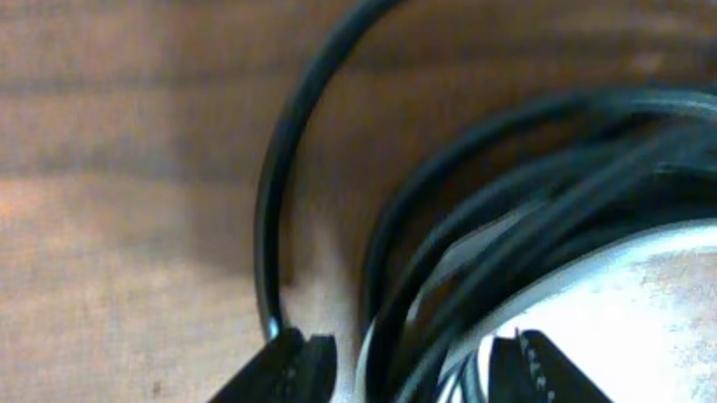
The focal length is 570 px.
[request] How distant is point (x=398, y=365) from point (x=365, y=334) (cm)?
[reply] 1.1 centimetres
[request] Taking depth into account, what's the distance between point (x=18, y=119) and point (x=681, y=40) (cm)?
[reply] 12.0 centimetres
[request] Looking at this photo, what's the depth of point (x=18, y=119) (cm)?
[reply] 10.9 centimetres
